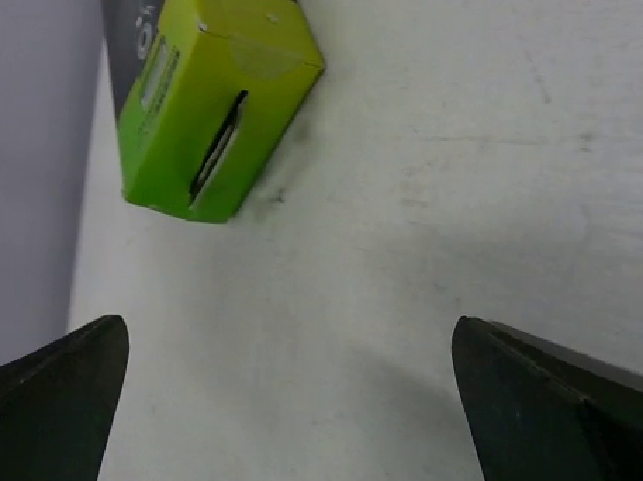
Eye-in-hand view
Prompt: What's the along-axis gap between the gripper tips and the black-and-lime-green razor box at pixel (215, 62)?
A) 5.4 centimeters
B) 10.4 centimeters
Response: B) 10.4 centimeters

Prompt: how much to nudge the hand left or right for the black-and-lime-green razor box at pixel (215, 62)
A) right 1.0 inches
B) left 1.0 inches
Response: B) left 1.0 inches

